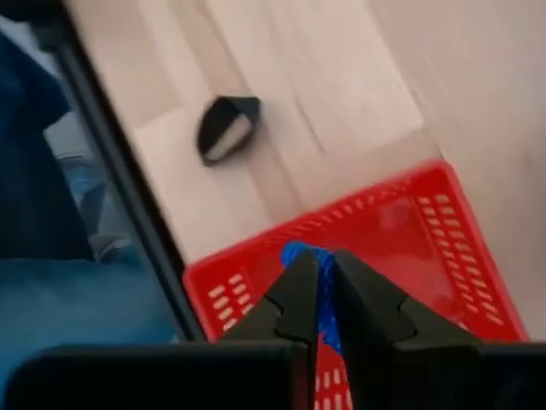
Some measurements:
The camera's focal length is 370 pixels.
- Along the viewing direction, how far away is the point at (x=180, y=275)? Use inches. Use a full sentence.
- Relative to the camera, the point at (x=180, y=275) sits at a depth of 10.6 in.
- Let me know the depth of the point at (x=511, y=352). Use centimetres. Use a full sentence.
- From the lens, the point at (x=511, y=352) is about 3.5 cm away.
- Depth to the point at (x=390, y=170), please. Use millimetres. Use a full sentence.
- Measured from the camera, the point at (x=390, y=170) is 237 mm away.
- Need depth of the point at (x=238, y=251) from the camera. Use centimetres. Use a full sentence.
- In camera coordinates, the point at (x=238, y=251) has a depth of 19.8 cm.
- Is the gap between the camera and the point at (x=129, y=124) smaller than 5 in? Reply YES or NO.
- NO
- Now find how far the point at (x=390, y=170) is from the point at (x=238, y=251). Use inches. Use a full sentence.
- The real-world distance between the point at (x=238, y=251) and the point at (x=390, y=170) is approximately 4.4 in.
